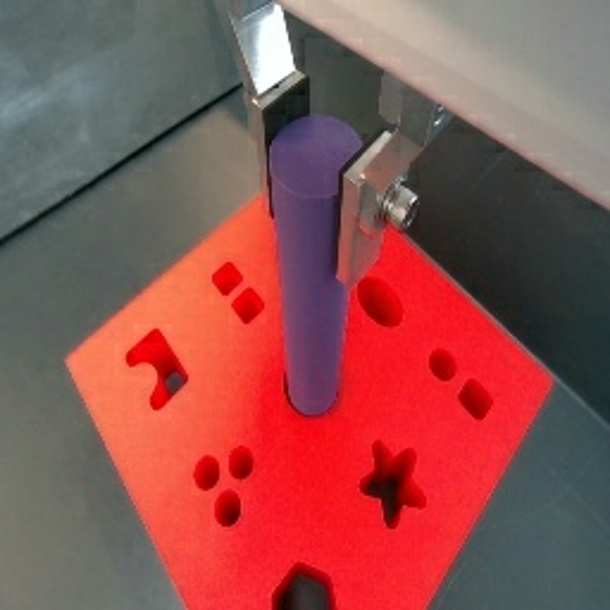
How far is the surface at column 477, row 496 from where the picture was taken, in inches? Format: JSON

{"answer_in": 8.2}

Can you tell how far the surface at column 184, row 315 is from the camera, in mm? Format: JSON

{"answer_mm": 258}

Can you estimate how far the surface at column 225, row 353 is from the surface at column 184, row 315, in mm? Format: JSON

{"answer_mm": 38}

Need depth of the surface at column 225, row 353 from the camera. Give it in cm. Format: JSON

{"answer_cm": 24.6}

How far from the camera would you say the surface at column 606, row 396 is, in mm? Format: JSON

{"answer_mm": 272}

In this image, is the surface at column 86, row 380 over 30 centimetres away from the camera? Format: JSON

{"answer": false}

